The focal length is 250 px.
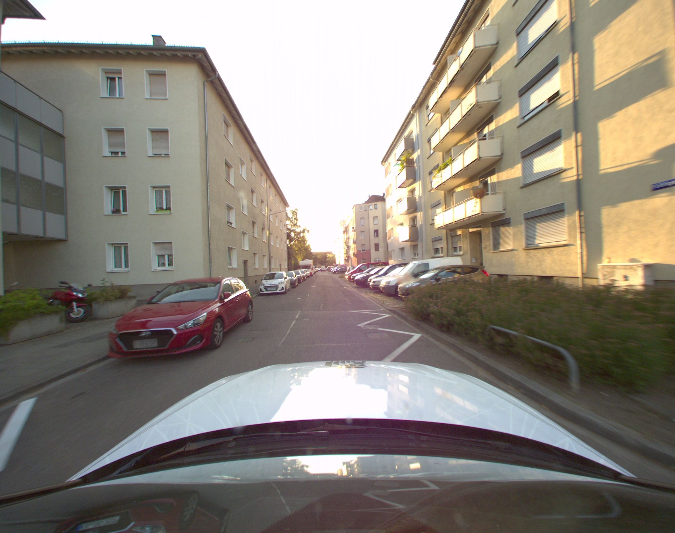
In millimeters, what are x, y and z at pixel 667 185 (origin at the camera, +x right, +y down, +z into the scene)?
(8740, -2100, 6787)

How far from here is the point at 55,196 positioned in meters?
13.0

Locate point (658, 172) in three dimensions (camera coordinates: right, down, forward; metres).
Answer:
(8.70, -2.50, 6.95)

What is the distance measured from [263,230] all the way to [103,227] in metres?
16.7

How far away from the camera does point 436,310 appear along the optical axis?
238 inches

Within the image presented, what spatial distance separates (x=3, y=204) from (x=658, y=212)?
21242mm

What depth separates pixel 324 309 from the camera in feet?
32.3

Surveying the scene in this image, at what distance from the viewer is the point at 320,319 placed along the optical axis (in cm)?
782

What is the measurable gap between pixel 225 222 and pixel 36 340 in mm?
12300

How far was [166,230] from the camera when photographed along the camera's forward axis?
1389cm

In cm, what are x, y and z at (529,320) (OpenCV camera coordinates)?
(299, 87, 403)

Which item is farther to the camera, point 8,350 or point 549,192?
point 549,192

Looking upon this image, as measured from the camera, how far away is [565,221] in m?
9.77

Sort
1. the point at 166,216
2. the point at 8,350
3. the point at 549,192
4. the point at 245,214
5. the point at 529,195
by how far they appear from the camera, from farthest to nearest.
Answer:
the point at 245,214 > the point at 166,216 > the point at 529,195 > the point at 549,192 > the point at 8,350

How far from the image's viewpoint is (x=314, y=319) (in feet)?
26.0

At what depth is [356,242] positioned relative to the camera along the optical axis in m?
66.4

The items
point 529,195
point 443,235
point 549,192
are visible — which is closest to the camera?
point 549,192

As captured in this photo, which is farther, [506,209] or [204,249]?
[204,249]

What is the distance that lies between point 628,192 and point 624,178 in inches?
18.1

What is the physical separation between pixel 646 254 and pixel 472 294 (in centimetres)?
582

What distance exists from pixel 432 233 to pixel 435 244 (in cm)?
97

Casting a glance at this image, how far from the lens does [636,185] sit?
24.5 feet

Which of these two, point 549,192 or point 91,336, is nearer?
point 91,336
